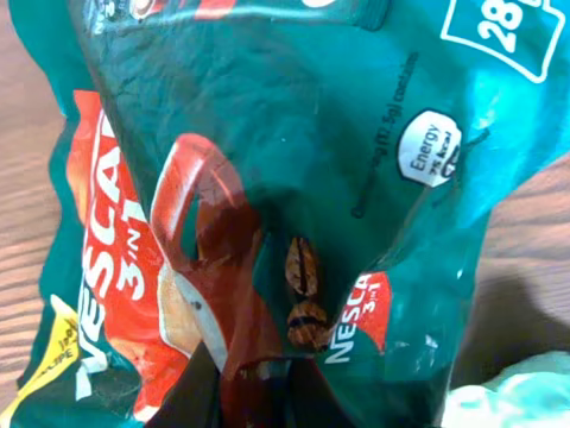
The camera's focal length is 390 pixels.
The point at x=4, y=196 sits 22.1 centimeters from the camera.
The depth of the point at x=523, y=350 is 23.1 centimeters.
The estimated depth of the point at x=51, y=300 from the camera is 22.2 centimeters.
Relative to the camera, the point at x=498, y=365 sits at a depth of 23.2 centimeters.
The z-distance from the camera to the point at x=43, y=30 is 21.2 centimeters.
